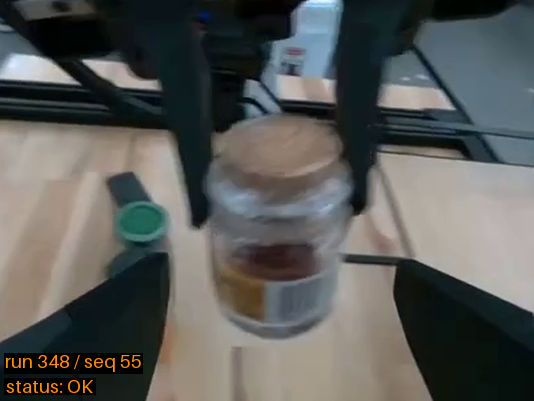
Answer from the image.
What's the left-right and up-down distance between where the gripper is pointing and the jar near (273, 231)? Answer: left: 3 mm, up: 11 mm
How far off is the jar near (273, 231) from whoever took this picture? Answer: 109 mm
